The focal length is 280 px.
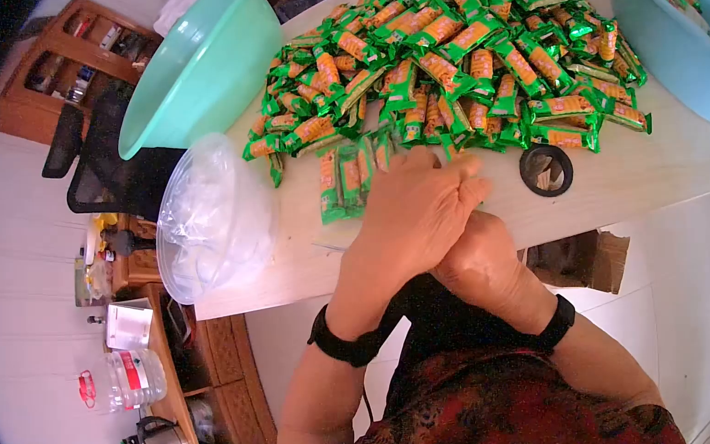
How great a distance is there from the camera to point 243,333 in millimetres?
1285

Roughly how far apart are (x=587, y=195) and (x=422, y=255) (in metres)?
0.202

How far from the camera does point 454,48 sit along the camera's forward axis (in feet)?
0.772

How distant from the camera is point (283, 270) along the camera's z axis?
37.6 cm

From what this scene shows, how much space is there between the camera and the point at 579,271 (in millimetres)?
533

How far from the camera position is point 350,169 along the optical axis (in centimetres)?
32.6

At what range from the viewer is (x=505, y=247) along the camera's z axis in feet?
0.746

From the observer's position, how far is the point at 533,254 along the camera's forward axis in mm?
680

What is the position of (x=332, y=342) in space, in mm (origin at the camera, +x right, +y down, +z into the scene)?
(-20, 94, 208)

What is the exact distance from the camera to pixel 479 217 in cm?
23.2

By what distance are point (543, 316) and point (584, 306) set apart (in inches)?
27.19

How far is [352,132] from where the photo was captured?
341 millimetres

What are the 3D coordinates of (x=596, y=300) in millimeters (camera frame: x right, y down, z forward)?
(737, 219, 602)

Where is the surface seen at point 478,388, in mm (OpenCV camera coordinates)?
(139, 189, 260)

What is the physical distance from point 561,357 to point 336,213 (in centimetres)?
28.3
